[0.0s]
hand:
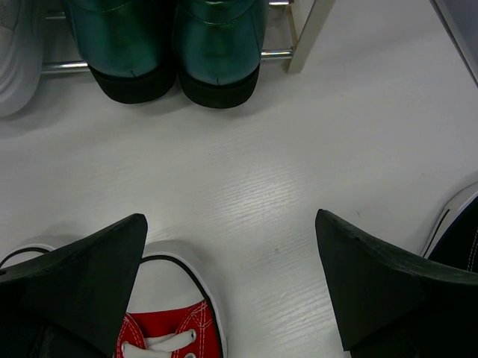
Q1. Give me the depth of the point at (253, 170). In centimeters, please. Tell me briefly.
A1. About 29.3 cm.

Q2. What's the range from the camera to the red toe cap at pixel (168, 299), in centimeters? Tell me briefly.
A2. I'd estimate 22.4 cm.

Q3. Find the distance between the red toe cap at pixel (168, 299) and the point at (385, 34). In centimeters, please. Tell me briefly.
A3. I'd say 35.9 cm.

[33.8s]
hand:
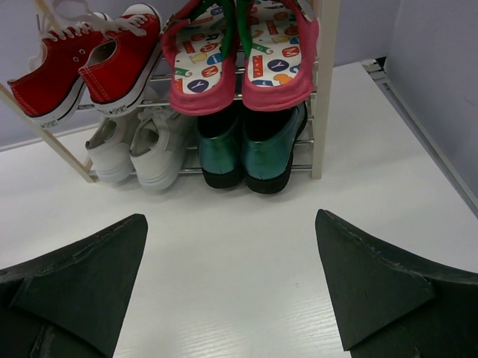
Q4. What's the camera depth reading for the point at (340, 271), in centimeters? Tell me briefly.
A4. That's 11.2 cm.

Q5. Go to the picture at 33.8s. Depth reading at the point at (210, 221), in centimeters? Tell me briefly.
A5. Roughly 50.3 cm from the viewpoint.

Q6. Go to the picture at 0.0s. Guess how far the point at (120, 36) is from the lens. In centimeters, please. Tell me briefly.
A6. Approximately 19.9 cm.

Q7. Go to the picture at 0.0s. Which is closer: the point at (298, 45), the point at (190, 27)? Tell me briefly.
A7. The point at (190, 27), I think.

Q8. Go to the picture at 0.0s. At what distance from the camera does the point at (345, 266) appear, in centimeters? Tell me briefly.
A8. That's 10.7 cm.

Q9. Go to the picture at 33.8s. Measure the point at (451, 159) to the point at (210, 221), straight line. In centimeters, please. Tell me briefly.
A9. Roughly 44.3 cm in a straight line.

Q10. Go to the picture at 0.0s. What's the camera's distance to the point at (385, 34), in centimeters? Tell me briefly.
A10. Looks like 33.6 cm.

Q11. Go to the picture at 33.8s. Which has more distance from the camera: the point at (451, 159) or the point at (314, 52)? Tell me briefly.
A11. The point at (451, 159), I'd say.

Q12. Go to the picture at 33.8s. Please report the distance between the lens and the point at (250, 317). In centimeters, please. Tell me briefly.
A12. Depth: 40.8 cm.

